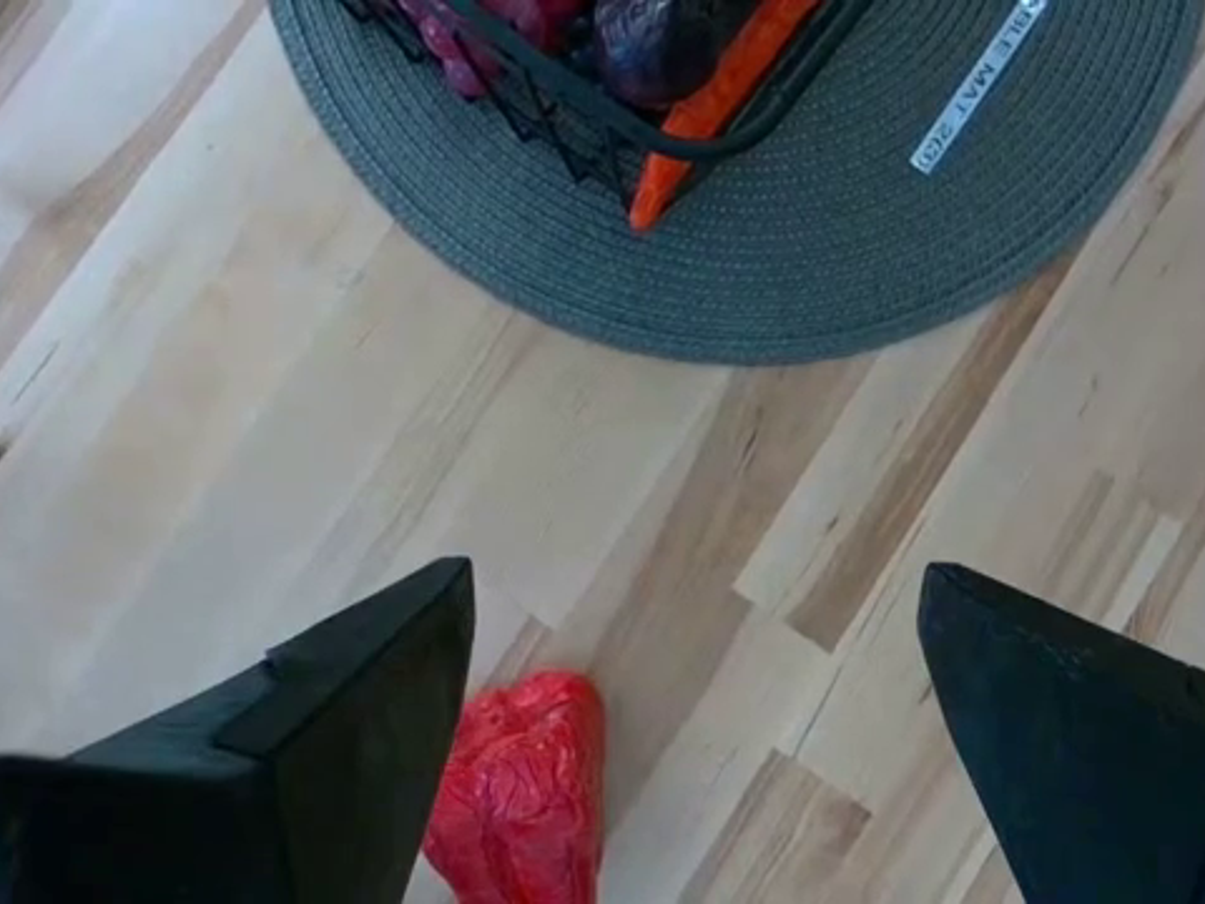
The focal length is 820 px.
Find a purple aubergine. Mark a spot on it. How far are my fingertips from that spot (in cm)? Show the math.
Where the fingertips would meet: at (716, 601), depth ≈ 11.0 cm
Purple aubergine: at (676, 66), depth ≈ 22.8 cm
Ahead = object depth - fingertip depth = 22.8 - 11.0 = 11.8 cm
Right of the fingertips ≈ 0.0 cm
Down from the fingertips ≈ -13.0 cm
Straight-line distance = √(ahead² + right² + down²) = √(11.8² + 0.0² + (-13.0)²) = 17.6 cm
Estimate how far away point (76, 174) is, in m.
0.295
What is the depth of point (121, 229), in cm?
29.5
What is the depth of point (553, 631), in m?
0.293
